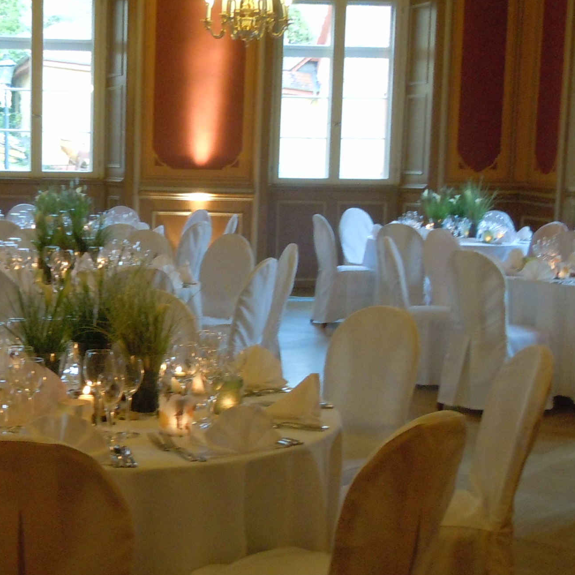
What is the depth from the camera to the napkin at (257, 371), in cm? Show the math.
Edge pixels: (234, 367), (281, 367)
Real size across the line of sight ≈ 15.6 cm
Size in pixels = 281 − 234 = 47 px
Focal length ≈ 1250 px
Depth = focal length × real size ÷ size in pixels = 1250 × 15.6 ÷ 47 = 414.9 cm
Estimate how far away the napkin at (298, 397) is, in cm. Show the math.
Edge pixels: (265, 409), (320, 408)
Real size across the line of sight ≈ 15.8 cm
Size in pixels = √((320 − 265)² + (409 − 408)²) = 55 px
Depth = focal length × real size ÷ size in pixels = 1250 × 15.8 ÷ 55 = 359.1 cm
